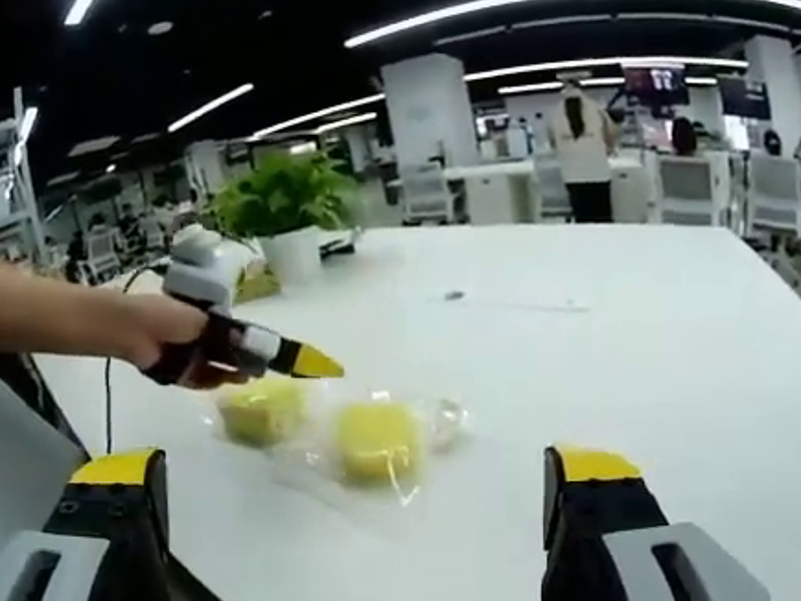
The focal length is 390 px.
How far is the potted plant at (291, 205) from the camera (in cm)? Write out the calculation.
Physical size ≈ 26.4 cm
Opposite edges: (259, 242), (330, 162)
Size in the image = √((330 - 259)² + (242 - 162)²) = 107 px
Distance = focal length × physical size / size in the image = 390 × 26.4 / 107 = 96.2 cm
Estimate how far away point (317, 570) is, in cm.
23.3
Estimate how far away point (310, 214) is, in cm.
90.0
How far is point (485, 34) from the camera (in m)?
4.283
